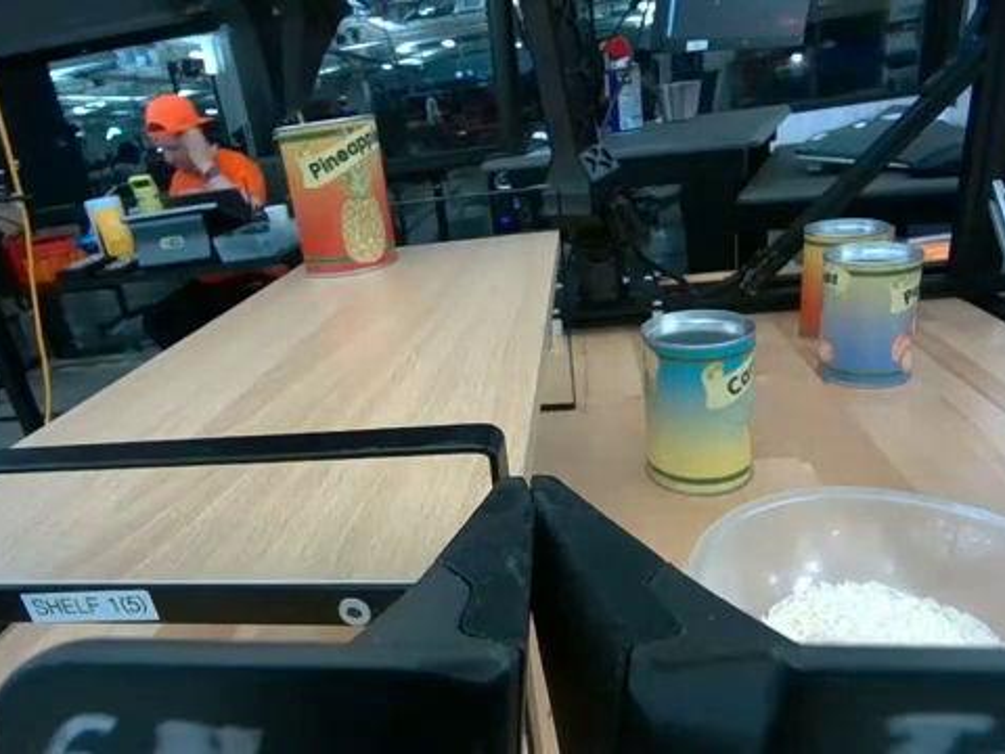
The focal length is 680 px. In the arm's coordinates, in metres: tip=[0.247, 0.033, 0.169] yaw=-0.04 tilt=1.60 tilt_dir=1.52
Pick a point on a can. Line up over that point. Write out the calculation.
Can: at (698, 338)
Going straight down, the gripper lands at: (538, 660)
Offset right in the picture ≈ 0.124 m
Offset up in the picture ≈ 0.291 m
Picture right, in the arm's axes = (cos(yaw), sin(yaw)) = (cos(-0.04), sin(-0.04)) = (0.999, -0.040)
Picture up, in the arm's axes = (-sin(yaw), cos(yaw)) = (0.040, 0.999)
Move = offset right × picture right + offset up × picture up = 0.124 × (0.999, -0.040) + 0.291 × (0.040, 0.999) = (0.136, 0.286) m
Target = tip + move = (0.247, 0.033) + (0.136, 0.286) = (0.383, 0.319) m
Distance to move = √(0.136² + 0.286²) = 0.317 m
Lined up already (within 0.02 m)? 0.317 ≥ 0.02, so no
